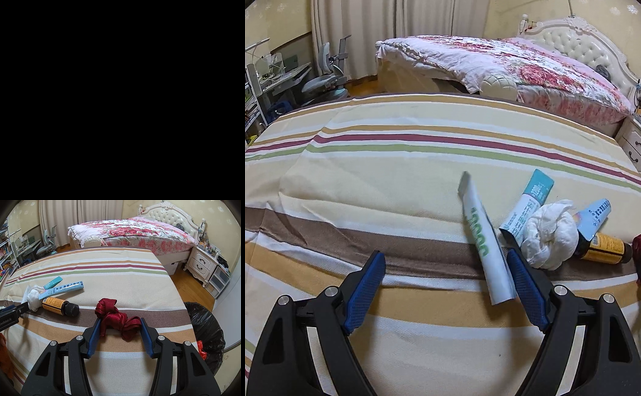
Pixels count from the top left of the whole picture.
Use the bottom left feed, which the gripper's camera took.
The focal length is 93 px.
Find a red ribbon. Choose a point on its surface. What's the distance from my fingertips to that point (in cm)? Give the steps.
Where the fingertips would meet: pixel (121, 322), depth: about 12.9 cm
Red ribbon: pixel (116, 317), depth: about 10.6 cm
Ahead = object depth - fingertip depth = 10.6 - 12.9 = -2.3 cm
Right of the fingertips: about -0.7 cm
Down from the fingertips: about -1.3 cm
Distance = sqrt(ahead^2 + right^2 + down^2) = sqrt((-2.3)^2 + (-0.7)^2 + (-1.3)^2) = 2.7 cm
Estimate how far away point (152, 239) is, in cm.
60.7
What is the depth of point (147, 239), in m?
0.582
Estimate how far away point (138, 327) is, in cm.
10.3
